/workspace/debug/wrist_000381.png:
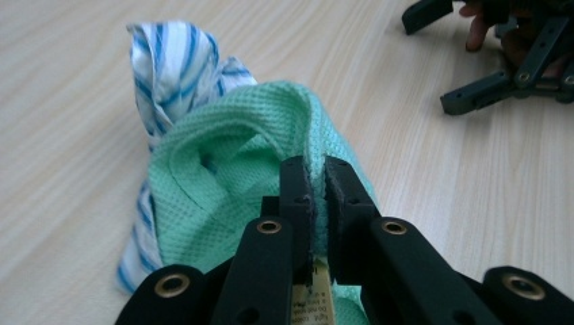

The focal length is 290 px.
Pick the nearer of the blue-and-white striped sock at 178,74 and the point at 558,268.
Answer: blue-and-white striped sock at 178,74
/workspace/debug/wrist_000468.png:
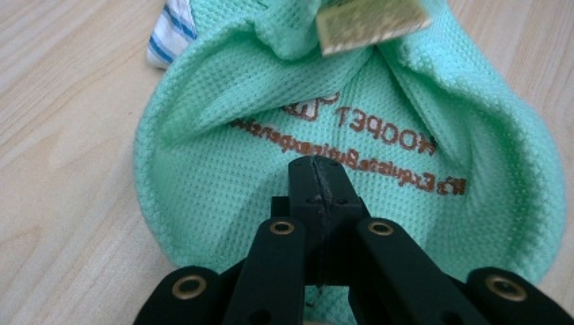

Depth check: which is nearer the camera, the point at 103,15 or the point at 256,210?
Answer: point at 256,210
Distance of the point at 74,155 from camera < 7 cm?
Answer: No
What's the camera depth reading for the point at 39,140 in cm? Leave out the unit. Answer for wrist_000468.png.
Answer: 11.6
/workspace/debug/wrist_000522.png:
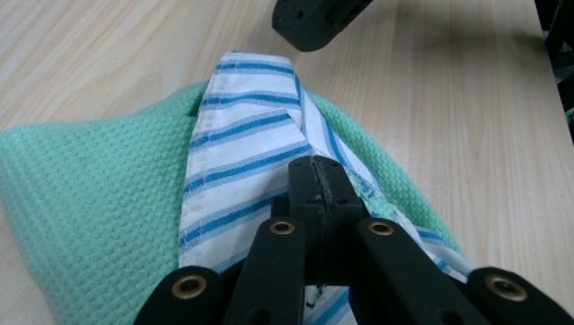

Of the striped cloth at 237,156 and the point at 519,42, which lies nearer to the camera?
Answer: striped cloth at 237,156
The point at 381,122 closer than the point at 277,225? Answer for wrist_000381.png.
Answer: No
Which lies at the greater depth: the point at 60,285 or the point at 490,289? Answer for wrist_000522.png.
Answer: point at 60,285
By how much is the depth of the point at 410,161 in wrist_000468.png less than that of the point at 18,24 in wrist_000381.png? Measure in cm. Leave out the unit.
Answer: 9.6
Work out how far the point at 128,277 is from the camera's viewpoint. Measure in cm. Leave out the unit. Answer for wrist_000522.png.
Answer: 8.3
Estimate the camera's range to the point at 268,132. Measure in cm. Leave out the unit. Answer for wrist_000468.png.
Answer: 10.1
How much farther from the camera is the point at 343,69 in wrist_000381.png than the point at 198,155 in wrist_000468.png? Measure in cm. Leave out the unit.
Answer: 13.3
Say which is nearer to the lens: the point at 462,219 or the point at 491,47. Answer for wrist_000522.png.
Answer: point at 462,219
